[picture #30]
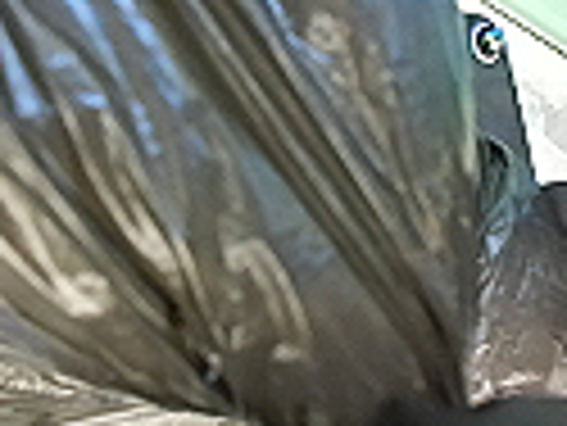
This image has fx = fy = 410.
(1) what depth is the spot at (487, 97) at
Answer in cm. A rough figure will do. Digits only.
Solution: 57
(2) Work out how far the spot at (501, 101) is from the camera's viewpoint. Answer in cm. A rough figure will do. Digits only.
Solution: 59
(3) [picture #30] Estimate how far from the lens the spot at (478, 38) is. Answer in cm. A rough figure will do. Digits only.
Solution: 58
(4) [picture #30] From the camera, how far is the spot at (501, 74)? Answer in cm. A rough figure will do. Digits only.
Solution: 59
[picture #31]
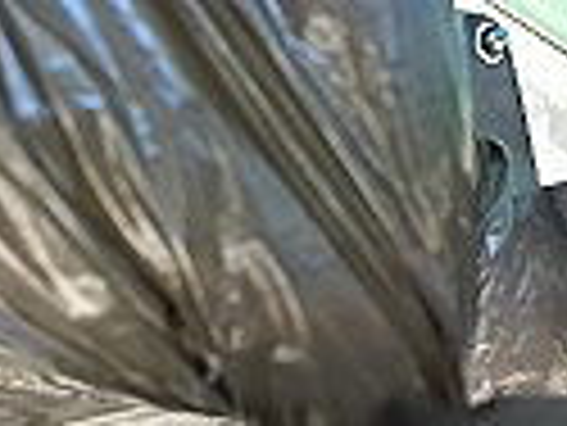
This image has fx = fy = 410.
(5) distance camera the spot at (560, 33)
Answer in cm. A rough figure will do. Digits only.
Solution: 111
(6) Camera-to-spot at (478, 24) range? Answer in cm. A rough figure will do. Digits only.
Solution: 58
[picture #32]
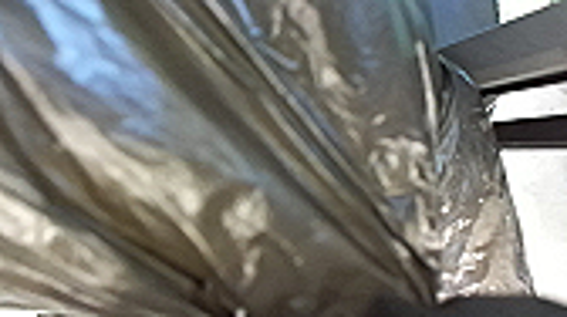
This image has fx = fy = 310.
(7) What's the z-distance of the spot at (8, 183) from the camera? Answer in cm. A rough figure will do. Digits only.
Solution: 8
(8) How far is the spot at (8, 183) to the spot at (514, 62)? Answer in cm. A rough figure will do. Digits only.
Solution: 24
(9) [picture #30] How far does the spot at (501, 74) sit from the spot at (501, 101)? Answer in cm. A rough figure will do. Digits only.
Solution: 4
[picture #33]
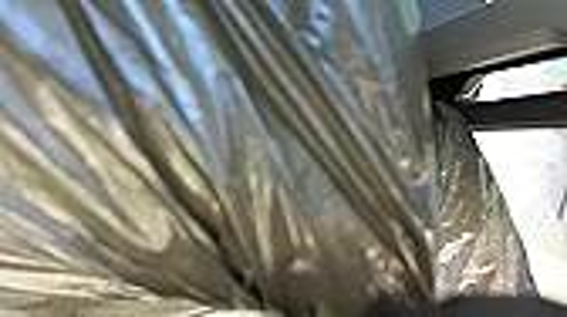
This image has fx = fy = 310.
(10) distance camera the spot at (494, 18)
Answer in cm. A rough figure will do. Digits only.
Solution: 18
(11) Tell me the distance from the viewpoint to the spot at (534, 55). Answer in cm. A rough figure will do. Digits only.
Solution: 19
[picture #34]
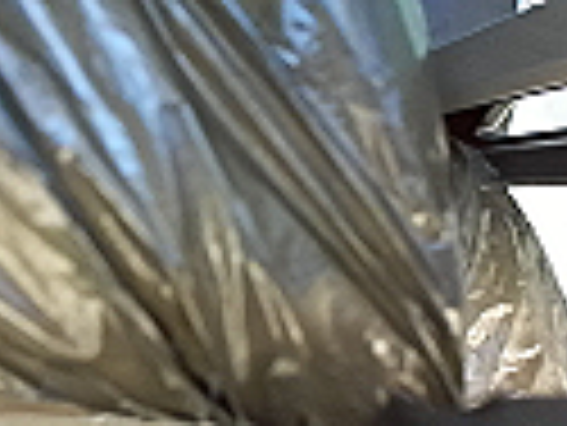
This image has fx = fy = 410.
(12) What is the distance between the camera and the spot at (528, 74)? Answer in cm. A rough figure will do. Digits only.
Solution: 16
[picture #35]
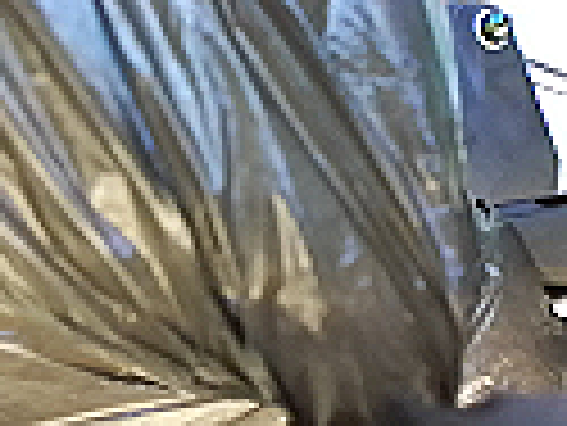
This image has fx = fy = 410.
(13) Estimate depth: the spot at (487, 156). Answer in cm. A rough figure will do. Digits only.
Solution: 56
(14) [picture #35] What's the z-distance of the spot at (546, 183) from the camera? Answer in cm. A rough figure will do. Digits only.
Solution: 59
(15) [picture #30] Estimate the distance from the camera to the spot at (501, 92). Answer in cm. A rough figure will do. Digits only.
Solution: 59
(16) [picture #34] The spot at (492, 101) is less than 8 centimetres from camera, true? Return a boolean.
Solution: false
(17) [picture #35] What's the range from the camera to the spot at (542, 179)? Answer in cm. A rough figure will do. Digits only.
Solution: 59
